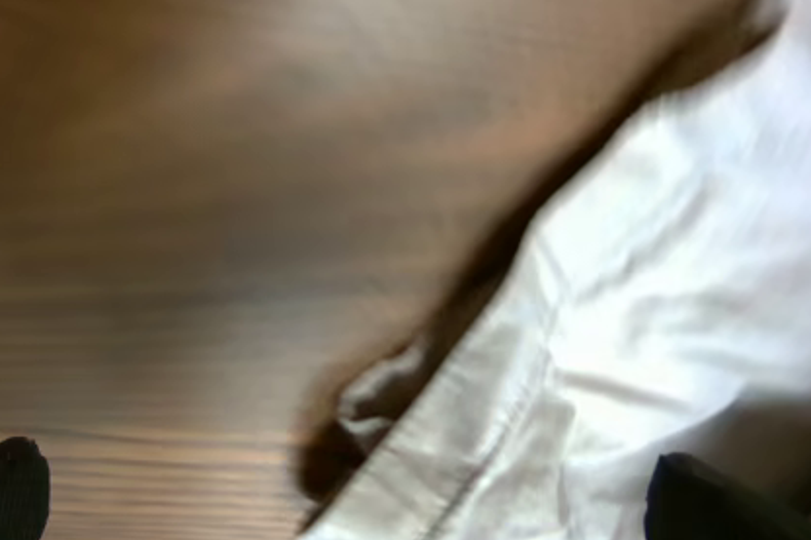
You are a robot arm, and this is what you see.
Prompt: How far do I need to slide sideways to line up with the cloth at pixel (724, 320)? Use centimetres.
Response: For the cloth at pixel (724, 320): 12.5 cm right.

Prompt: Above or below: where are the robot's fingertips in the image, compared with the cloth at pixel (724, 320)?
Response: In the image, the robot's fingertips are below the cloth at pixel (724, 320).

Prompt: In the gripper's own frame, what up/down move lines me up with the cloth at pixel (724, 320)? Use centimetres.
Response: Shift 4.1 cm down.

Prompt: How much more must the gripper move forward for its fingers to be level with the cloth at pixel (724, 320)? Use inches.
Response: 4.2 in.

